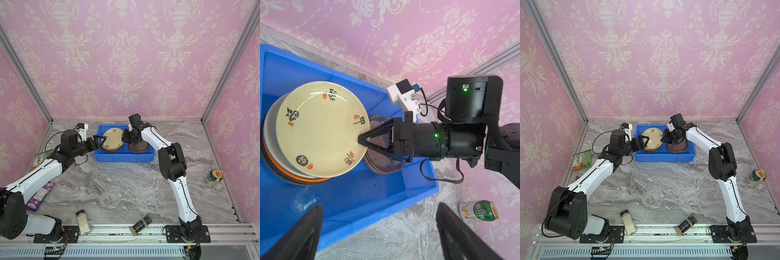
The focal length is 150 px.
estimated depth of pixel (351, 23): 36.2 centimetres
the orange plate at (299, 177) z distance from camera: 20.5 centimetres
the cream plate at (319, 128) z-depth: 23.7 centimetres
